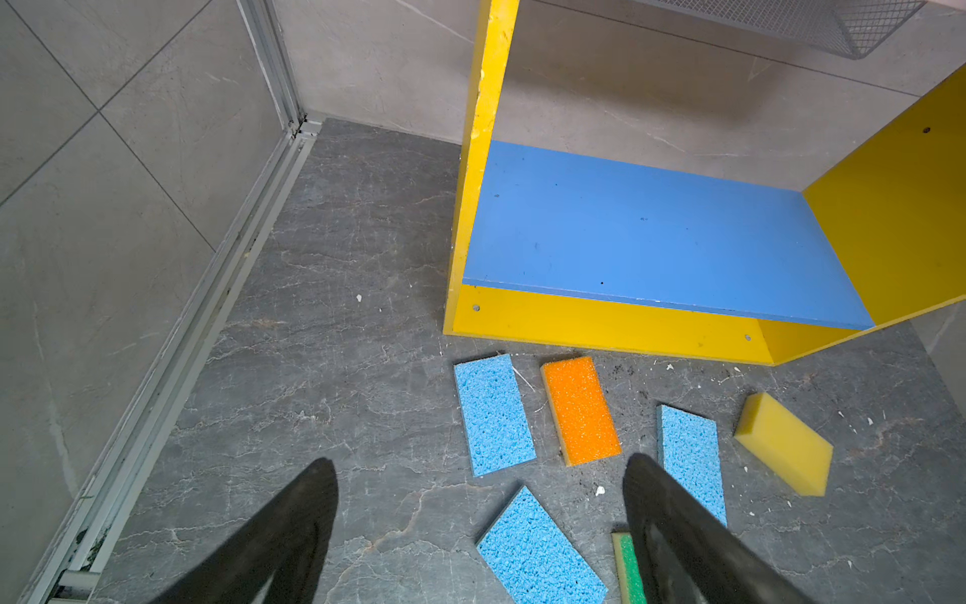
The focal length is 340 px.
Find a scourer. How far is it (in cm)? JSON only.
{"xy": [629, 577], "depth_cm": 34.7}
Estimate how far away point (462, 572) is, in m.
0.343
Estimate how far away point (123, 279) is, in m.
0.375
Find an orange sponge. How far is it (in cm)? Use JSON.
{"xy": [578, 405], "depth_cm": 42.0}
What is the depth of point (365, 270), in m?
0.485
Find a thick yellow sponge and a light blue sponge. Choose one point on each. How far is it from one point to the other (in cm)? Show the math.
Thick yellow sponge: at (773, 433), depth ≈ 43.4 cm
Light blue sponge: at (689, 460), depth ≈ 41.8 cm
Gap across the image ≈ 12.1 cm
Depth gap = 43.4 − 41.8 = 1.6 cm
Straight-line distance = √(gap across the image² + depth gap²) = √(12.1² + 1.6²) = 12.2 cm
